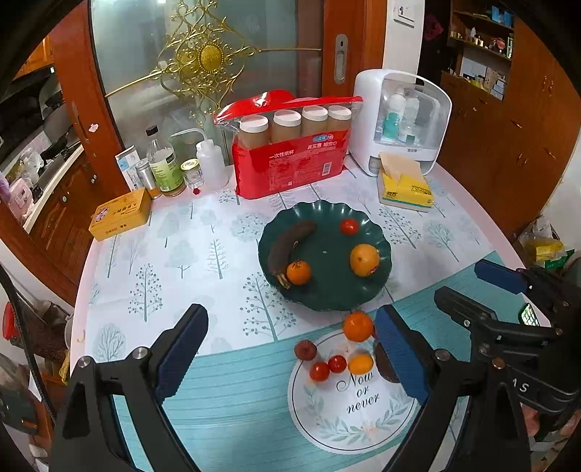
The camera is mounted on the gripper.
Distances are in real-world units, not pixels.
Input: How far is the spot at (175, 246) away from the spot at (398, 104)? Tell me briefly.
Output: Roughly 66.3 centimetres in a straight line.
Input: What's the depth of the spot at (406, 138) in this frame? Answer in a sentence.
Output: The camera is 48.5 centimetres from the spot at (406, 138).
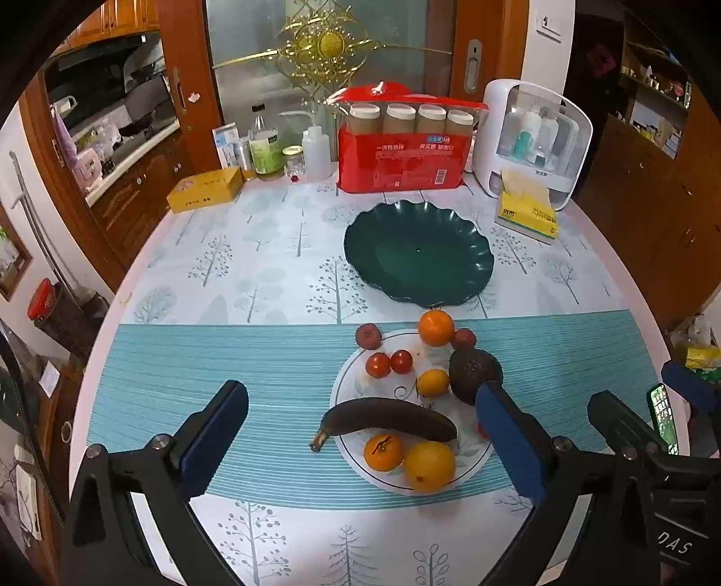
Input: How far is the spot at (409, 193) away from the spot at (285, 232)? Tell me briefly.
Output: Roughly 27.5 centimetres in a straight line.
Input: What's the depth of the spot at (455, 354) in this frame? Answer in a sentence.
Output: The camera is 29.5 centimetres from the spot at (455, 354).
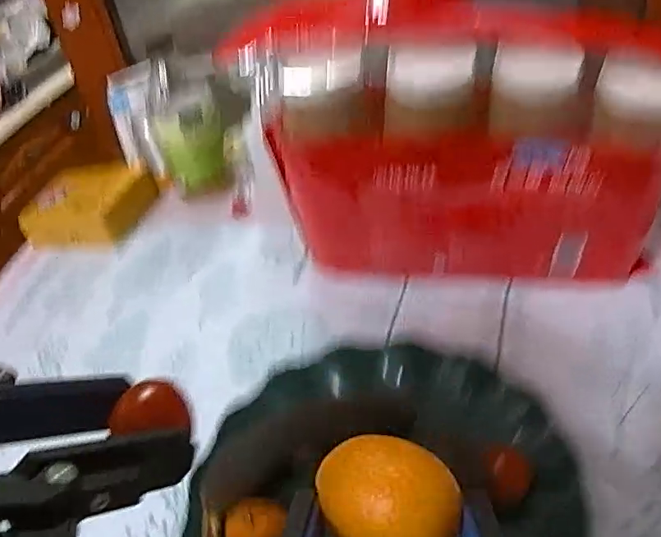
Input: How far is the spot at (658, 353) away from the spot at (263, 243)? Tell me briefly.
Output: Roughly 36.5 centimetres in a straight line.
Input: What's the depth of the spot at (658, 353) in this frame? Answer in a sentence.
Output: The camera is 31.3 centimetres from the spot at (658, 353).
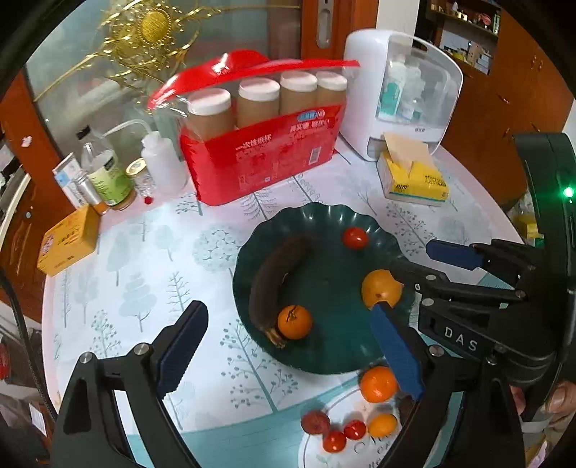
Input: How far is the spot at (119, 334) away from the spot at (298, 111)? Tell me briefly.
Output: Roughly 42.0 centimetres in a straight line.
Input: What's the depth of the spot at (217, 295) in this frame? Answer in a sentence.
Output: The camera is 28.3 centimetres from the spot at (217, 295).
